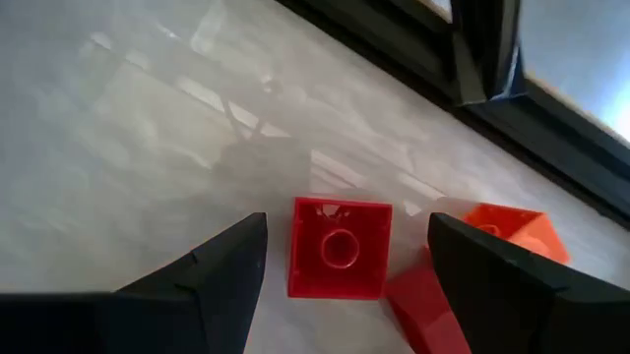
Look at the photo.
Q: Suppose a bug flipped the camera feed horizontally. Would the orange block at 522,226 then show up to the right or left of the red block at 340,236?
A: left
Q: Suppose a straight sweep across the picture passes the orange block at 522,226 and then the red block at 340,236. Does it end on the left or right side?
A: left
